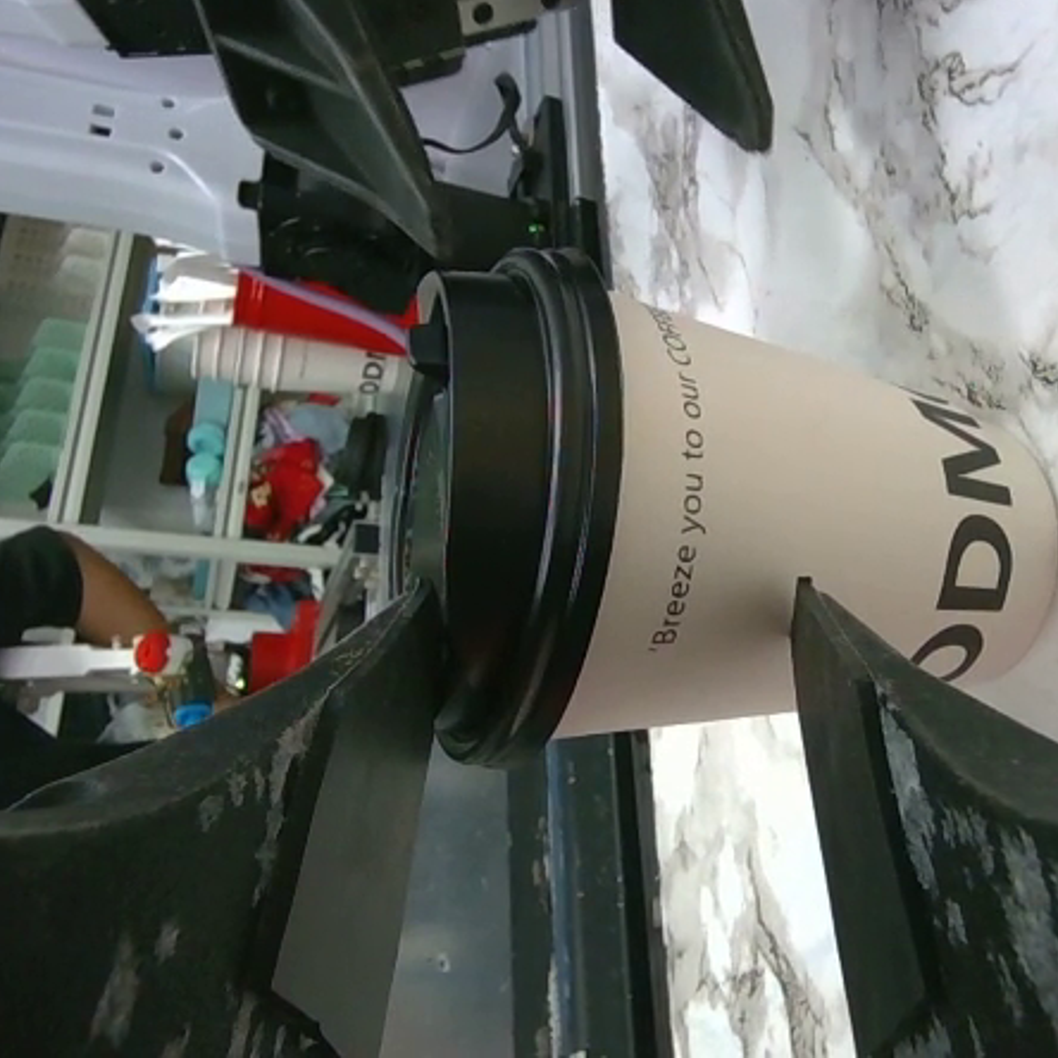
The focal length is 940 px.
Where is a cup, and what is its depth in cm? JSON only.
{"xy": [630, 473], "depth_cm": 13.2}
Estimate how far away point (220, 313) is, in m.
0.801
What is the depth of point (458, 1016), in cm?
50.3
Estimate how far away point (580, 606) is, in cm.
13.0
